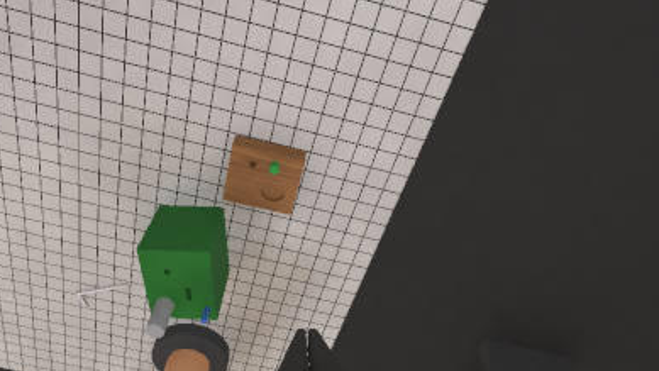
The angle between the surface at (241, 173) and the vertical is 89°.
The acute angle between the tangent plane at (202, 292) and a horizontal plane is 0°.
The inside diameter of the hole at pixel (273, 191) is 0.8 inches.
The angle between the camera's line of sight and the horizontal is 60°.
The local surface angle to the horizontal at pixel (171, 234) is 90°.
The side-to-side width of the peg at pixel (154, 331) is 0.7 inches.
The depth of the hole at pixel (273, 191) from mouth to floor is 0.2 inches.
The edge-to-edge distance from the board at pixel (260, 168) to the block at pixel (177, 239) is 0.8 inches.
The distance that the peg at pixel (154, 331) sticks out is 1.3 inches.
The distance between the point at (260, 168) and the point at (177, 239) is 3.7 inches.
